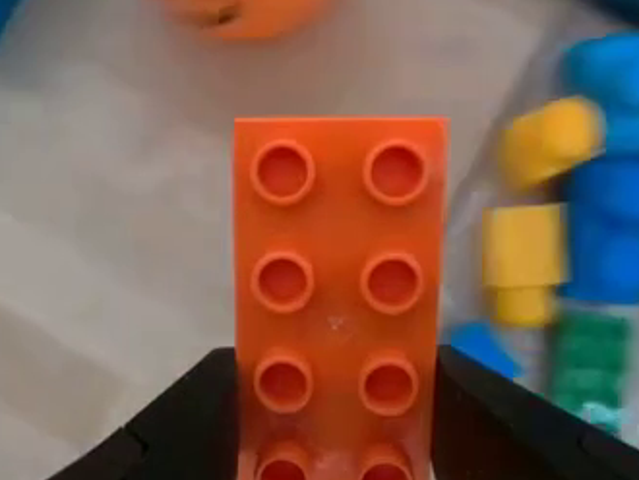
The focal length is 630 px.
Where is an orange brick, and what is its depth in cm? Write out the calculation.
Position in the image: (339, 177)
Endpoints: (237, 313), (436, 313)
Size in pixels = 436 - 237 = 199 px
True size ~ 3.0 cm
Depth = focal length * true size / size in pixels = 630 * 3.0 / 199 = 9.5 cm
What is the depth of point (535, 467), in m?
0.066
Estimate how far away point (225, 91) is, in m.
0.343
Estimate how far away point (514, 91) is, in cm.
33.2
